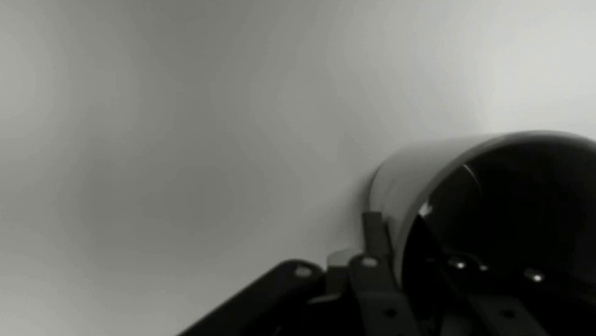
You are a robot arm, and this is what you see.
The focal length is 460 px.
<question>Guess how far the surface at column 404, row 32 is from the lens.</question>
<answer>25.2 cm</answer>
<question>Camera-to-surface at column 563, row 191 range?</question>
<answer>17.7 cm</answer>
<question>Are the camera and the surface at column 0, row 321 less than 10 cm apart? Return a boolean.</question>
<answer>false</answer>
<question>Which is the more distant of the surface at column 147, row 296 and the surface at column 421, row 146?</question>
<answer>the surface at column 147, row 296</answer>
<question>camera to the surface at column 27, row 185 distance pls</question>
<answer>26.3 cm</answer>
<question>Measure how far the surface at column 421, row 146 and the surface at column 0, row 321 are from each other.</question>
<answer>25.9 cm</answer>
